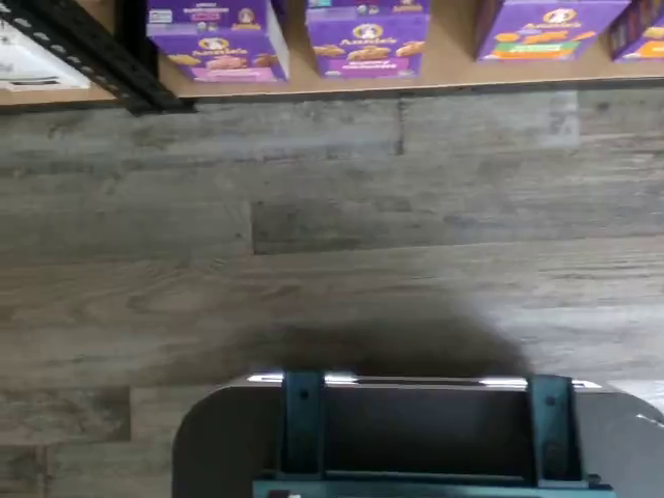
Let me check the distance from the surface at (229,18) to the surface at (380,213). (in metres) 0.370 metres
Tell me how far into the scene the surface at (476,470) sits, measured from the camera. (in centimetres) 60.5 centimetres.
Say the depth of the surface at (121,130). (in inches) Close to 39.1 inches.
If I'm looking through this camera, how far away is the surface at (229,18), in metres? The depth is 0.705 metres.
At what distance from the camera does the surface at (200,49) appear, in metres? Its depth is about 0.754 metres.
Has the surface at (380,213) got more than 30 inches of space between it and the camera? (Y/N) Y
